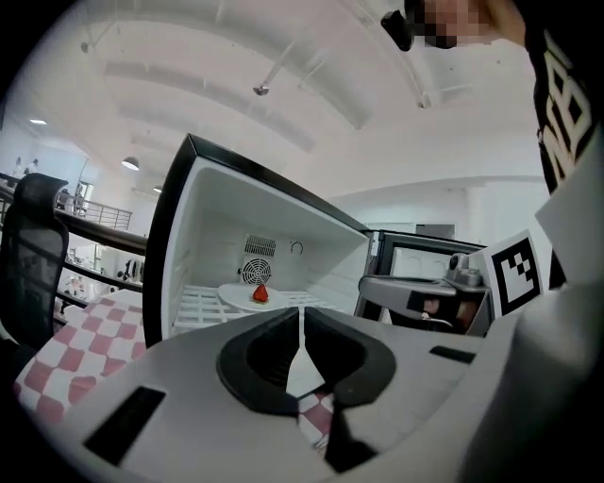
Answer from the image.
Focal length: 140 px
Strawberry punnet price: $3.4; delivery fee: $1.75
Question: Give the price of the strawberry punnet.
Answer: $3.4

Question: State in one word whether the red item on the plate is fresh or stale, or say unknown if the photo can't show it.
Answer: Unknown

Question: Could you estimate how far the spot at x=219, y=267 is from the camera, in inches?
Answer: It's 12.4in away.

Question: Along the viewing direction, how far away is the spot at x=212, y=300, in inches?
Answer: Somewhere near 9.1in.

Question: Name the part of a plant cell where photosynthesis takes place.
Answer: The chloroplast

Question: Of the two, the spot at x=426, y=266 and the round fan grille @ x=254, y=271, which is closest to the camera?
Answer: The spot at x=426, y=266 is the nearer one.

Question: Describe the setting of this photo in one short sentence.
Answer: It is a bright indoor space with white walls and a high white ceiling.

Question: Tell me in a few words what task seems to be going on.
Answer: Putting food in or taking it out of an appliance

